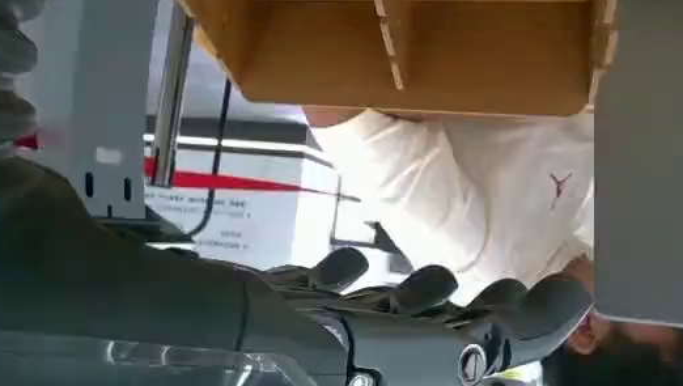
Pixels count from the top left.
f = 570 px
(1) What depth would a depth sensor at the camera report for the spot at (582, 63)?
Solution: 27.0 centimetres
(2) which of the spot at (548, 12) and the spot at (633, 138) does the camera see from farther away
Solution: the spot at (633, 138)
(3) Determine the distance from the spot at (548, 12) to the spot at (406, 0).
Solution: 7.4 centimetres
(4) How far into the scene is the spot at (531, 24), counting from the camera?
Solution: 28.0 centimetres
(5) From the camera's viewpoint, is the spot at (658, 296) closer in than the spot at (406, 0)? Yes or no?
Solution: no
(6) From where this photo was taken, how far away is the spot at (118, 213)?
Solution: 118.2 centimetres
